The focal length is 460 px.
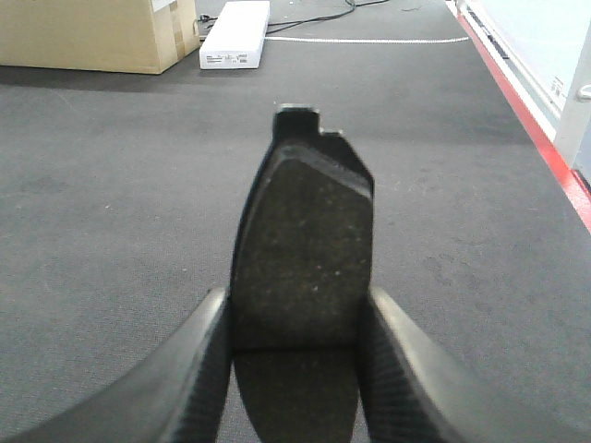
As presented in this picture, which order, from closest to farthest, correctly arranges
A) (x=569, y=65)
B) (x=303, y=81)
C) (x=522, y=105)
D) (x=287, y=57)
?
1. (x=569, y=65)
2. (x=522, y=105)
3. (x=303, y=81)
4. (x=287, y=57)

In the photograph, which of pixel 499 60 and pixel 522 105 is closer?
pixel 522 105

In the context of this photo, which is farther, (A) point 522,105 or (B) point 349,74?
(B) point 349,74

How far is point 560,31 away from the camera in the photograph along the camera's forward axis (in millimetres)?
798

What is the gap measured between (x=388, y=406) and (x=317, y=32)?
1.393m

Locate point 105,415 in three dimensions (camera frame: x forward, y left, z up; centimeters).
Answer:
(6.9, 2.8, -3.1)

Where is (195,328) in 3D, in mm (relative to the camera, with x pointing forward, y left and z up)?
(102, 22, -27)

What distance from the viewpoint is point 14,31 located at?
1.076m

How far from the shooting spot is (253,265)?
123 millimetres

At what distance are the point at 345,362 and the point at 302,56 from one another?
3.671 ft

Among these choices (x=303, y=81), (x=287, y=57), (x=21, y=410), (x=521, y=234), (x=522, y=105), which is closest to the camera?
(x=21, y=410)

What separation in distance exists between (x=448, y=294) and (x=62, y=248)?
17.27 inches

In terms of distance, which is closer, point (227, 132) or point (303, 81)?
point (227, 132)

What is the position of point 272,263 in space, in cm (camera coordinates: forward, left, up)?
(12.3, 0.6, -1.5)

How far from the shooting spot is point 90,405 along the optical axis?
0.243 ft

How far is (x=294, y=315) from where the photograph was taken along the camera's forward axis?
0.127 m

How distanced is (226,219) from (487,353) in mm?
334

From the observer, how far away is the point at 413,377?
0.271ft

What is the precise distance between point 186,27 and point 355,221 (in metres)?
1.174

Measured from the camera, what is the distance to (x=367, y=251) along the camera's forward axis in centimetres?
12.4

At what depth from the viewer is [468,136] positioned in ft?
2.518

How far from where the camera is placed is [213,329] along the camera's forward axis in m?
0.102

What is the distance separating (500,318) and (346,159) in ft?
1.262
